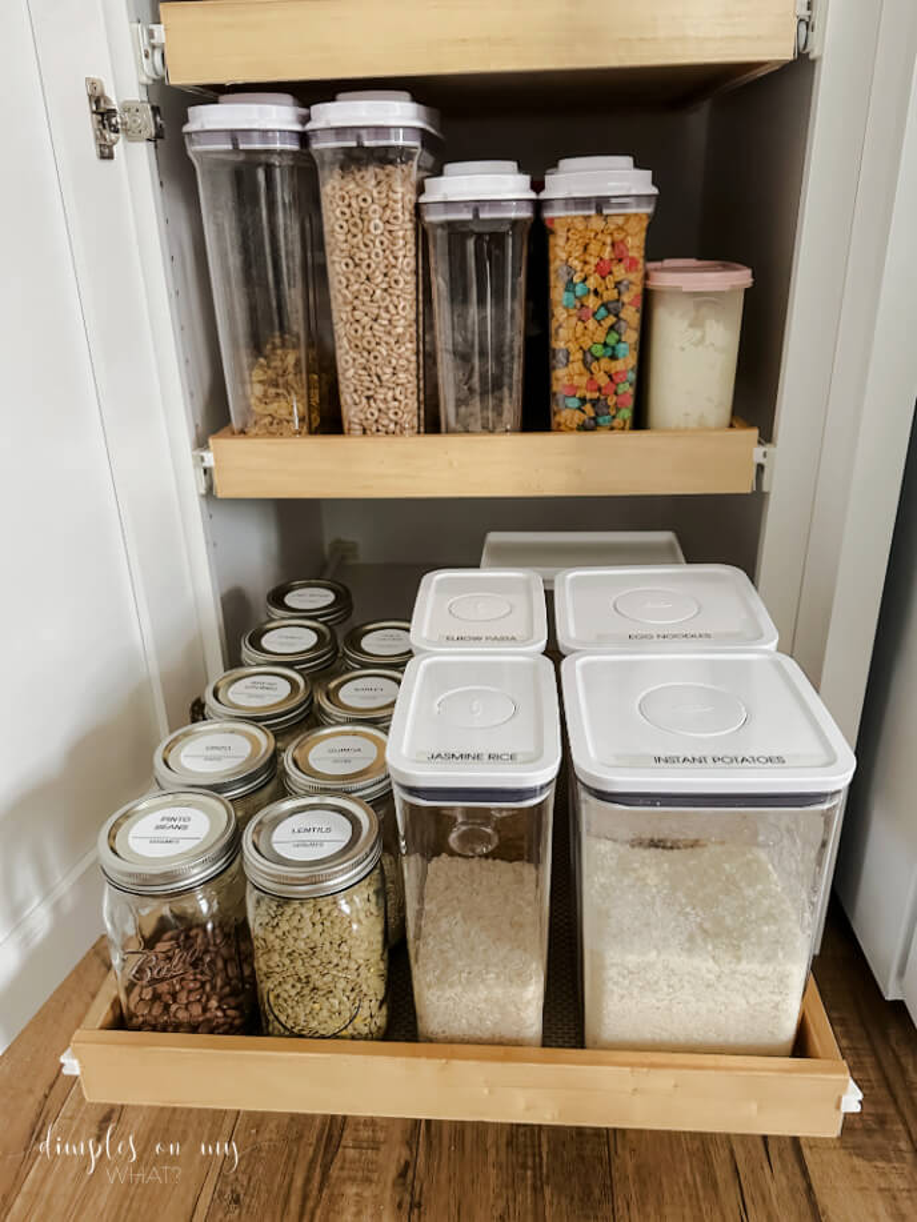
Depth-wise, the glass jar with metal lid at column 317, row 917 or the container of colorful cereal at column 596, row 288: which comes first?
A. the glass jar with metal lid B. the container of colorful cereal
=> A.
Would you say the container of dark cereal at column 375, row 251 sits under 2000 millimetres away from the camera?
A. No B. Yes
=> B.
The white square lid at column 700, row 725 — depth?
A. 1521 millimetres B. 5062 millimetres C. 833 millimetres D. 2775 millimetres
=> C.
Is it the case that the surface at column 785, row 557 lies farther from the camera than the surface at column 137, row 918?
A. Yes B. No
=> A.
What's the range from the camera to the surface at column 847, row 44?
A. 3244 millimetres B. 1744 millimetres C. 938 millimetres
=> C.
So how far away from us is the surface at column 896, row 873 in this picture?
A. 1052 millimetres B. 610 millimetres C. 353 millimetres
=> A.
Distance between the container of dark cereal at column 375, row 251 and the white square lid at column 700, row 725 please
A. 481 millimetres B. 958 millimetres
=> A.
